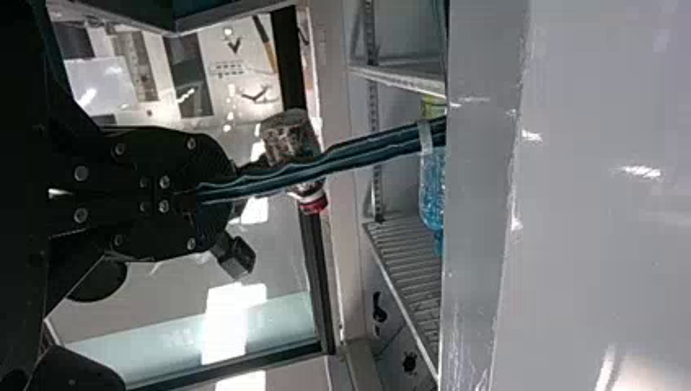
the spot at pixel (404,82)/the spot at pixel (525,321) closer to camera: the spot at pixel (525,321)
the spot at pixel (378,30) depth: 57.2 cm
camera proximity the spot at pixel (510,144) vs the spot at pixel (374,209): the spot at pixel (510,144)
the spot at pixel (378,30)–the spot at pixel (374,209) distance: 31.8 cm
